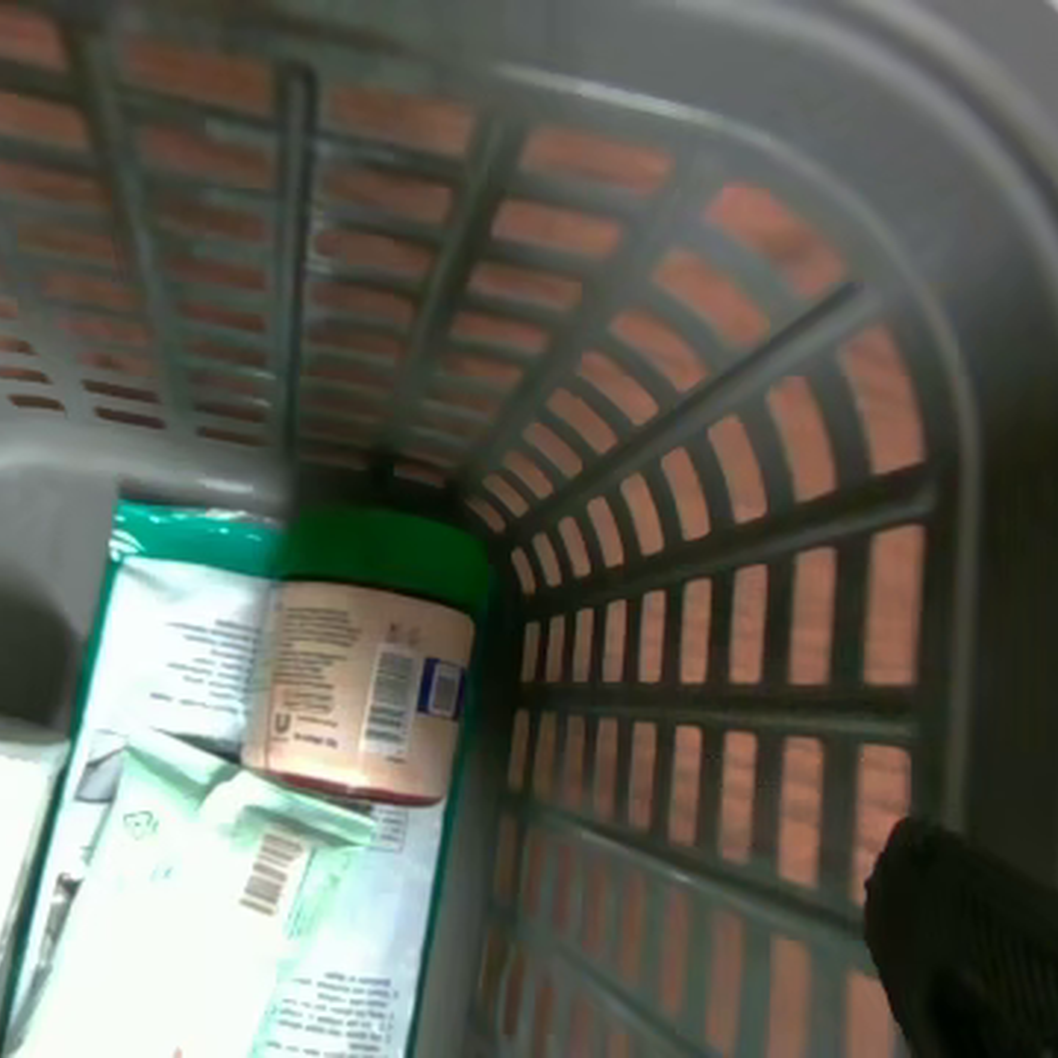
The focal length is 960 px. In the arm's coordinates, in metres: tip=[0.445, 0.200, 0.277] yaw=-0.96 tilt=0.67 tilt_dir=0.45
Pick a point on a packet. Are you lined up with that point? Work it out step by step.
Packet: at (160, 853)
Where the gripper would land if lowered vertically: (315, 777)
Offset right in the picture: about -0.048 m
Offset up in the picture: about -0.026 m
Picture right, in the arm's axes = (cos(yaw), sin(yaw)) = (cos(-0.96), sin(-0.96)) = (0.574, -0.819)
Picture up, in the arm's axes = (-sin(yaw), cos(yaw)) = (0.819, 0.574)
Move = offset right * picture right + offset up * picture up = -0.048 * (0.574, -0.819) + (-0.026) * (0.819, 0.574) = (-0.049, 0.024) m
Goal = tip + move = (0.445, 0.200) + (-0.049, 0.024) = (0.396, 0.224) m
Length of the move = sqrt((-0.049)^2 + 0.024^2) = 0.055 m
Lined up (within 0.02 m)? 0.055 >= 0.02, so no
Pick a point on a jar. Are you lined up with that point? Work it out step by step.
Jar: at (371, 695)
Where the gripper would land if lowered vertically: (315, 777)
Offset right in the picture: about 0.015 m
Offset up in the picture: about 0.023 m
Picture right, in the arm's axes = (cos(yaw), sin(yaw)) = (cos(-0.96), sin(-0.96)) = (0.574, -0.819)
Picture up, in the arm's axes = (-sin(yaw), cos(yaw)) = (0.819, 0.574)
Move = offset right * picture right + offset up * picture up = 0.015 * (0.574, -0.819) + 0.023 * (0.819, 0.574) = (0.027, 0.001) m
Goal = tip + move = (0.445, 0.200) + (0.027, 0.001) = (0.472, 0.201) m
Length of the move = sqrt(0.027^2 + 0.001^2) = 0.027 m
Lined up (within 0.02 m)? 0.027 >= 0.02, so no
